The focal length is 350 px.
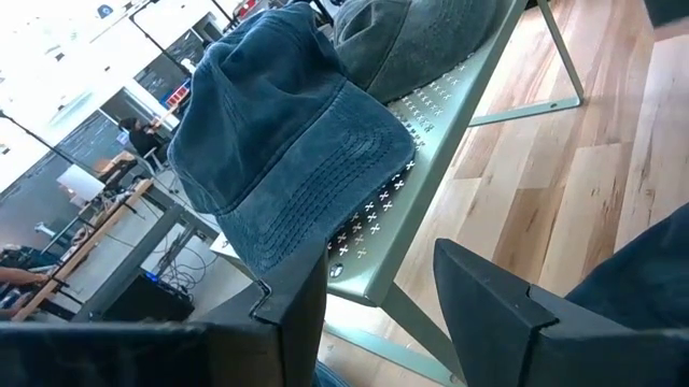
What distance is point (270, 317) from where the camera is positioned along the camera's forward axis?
59mm

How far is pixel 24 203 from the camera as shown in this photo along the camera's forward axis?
270.6 centimetres

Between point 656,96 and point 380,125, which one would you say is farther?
point 656,96

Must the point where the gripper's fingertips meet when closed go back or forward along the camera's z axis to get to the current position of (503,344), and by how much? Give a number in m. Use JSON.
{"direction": "back", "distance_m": 0.043}

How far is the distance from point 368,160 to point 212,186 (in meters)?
0.116

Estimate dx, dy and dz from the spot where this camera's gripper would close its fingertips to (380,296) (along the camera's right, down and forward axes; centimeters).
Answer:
(0.6, 2.9, 6.0)

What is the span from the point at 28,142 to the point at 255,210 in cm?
354.8

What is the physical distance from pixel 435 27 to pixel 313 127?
0.118m

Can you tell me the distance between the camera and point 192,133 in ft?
0.805

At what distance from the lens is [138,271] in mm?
2479

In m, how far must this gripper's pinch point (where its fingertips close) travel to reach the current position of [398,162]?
0.106

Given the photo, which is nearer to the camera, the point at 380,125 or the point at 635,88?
the point at 380,125

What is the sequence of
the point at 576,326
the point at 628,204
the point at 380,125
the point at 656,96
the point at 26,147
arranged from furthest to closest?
the point at 26,147, the point at 656,96, the point at 628,204, the point at 380,125, the point at 576,326

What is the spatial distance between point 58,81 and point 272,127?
3.846 meters

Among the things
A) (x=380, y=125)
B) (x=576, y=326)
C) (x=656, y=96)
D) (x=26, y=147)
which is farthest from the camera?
(x=26, y=147)

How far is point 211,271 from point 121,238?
736mm

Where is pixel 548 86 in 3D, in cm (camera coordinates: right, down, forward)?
(24.3, -13.3, 41.8)

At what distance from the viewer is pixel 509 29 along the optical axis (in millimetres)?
260

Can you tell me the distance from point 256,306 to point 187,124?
217mm

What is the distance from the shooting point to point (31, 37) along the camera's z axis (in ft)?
9.385

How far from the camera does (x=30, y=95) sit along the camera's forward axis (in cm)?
285.9

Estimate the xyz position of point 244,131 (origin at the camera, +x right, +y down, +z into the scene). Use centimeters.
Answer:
(-6.9, -4.4, 23.4)

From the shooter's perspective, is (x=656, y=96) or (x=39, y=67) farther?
(x=39, y=67)

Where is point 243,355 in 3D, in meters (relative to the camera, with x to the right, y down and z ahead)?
(-0.013, 0.019, 0.043)

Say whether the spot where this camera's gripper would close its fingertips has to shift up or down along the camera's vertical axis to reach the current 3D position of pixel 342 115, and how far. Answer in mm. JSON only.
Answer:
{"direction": "up", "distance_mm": 73}

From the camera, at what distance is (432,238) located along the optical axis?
37.8cm

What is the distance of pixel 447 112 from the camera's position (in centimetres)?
22.5
